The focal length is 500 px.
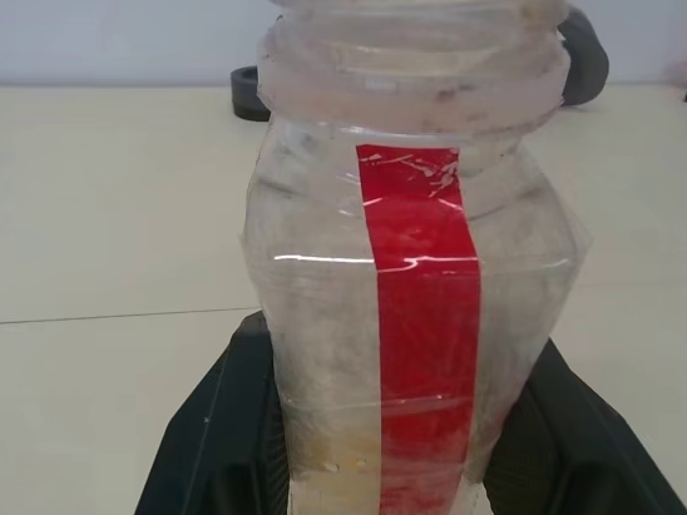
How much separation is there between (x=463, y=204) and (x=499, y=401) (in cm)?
2.6

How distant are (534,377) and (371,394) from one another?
0.076ft

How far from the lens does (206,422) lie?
6.1 centimetres

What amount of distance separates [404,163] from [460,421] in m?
0.034

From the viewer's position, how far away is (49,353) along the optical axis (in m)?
0.197

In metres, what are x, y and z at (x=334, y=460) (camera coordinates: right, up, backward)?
(-0.001, -0.028, -0.066)

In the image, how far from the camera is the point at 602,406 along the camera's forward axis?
2.51 inches

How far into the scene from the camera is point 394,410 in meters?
0.061

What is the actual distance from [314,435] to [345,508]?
0.59 inches

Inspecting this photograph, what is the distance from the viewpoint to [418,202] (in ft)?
0.204

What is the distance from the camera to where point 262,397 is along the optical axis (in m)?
0.064

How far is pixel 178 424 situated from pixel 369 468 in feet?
0.084

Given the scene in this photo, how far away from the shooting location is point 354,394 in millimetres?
60

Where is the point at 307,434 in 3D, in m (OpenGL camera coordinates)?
(-0.005, -0.024, -0.066)

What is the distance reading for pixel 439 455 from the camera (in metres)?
0.064

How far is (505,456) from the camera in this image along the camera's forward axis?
6.7 centimetres

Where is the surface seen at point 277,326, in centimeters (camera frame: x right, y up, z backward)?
(-0.8, -0.9, -6.2)

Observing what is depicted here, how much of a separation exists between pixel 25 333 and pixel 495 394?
0.211 m
